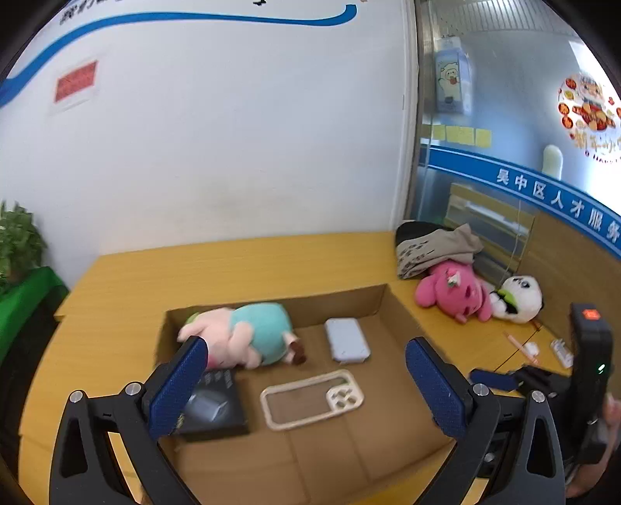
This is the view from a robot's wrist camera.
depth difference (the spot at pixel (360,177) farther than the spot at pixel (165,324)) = 22.9 in
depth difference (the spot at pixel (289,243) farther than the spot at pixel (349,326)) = 16.7 in
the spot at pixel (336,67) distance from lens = 26.0 in
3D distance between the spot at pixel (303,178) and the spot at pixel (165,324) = 27.5 in
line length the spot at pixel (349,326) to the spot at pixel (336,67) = 35.2 in
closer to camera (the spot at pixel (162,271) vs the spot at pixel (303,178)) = the spot at pixel (162,271)
